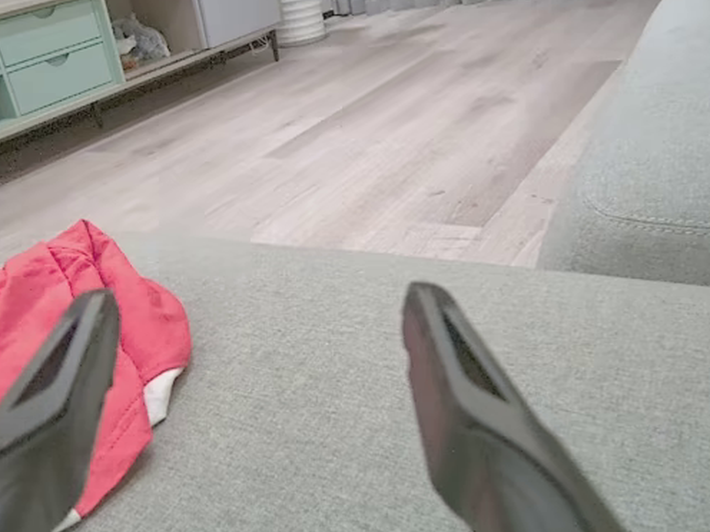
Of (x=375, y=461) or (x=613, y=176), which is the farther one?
(x=613, y=176)

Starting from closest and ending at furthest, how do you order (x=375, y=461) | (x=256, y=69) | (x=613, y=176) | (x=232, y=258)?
(x=375, y=461) → (x=232, y=258) → (x=613, y=176) → (x=256, y=69)

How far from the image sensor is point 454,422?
8.4cm

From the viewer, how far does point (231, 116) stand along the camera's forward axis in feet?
7.76

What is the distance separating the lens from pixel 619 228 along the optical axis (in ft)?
1.84

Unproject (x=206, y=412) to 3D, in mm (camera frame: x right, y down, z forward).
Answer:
(-67, 67, 314)

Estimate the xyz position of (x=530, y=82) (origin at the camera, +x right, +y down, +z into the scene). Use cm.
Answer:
(51.8, -55.4, 219.9)

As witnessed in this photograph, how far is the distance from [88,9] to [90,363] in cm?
244.6

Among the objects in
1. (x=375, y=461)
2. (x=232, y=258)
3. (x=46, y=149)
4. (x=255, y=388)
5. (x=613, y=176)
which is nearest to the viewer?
(x=375, y=461)

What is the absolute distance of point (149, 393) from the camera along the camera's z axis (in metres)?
0.32

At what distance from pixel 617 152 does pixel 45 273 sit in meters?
0.49

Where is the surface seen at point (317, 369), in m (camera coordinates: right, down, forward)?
(-0.019, 0.049, 0.337)

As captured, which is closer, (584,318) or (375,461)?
(375,461)

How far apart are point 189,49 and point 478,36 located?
1173 mm

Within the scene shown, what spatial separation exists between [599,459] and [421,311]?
0.616 feet

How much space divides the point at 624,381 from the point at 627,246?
27.2 cm

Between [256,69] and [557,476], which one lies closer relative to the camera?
[557,476]

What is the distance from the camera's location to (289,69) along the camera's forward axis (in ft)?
9.69

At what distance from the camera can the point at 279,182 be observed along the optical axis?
1715 mm

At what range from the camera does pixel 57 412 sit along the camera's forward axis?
0.08 meters

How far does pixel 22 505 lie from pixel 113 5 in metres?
2.88

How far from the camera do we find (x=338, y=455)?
0.28 m

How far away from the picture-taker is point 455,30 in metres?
3.14
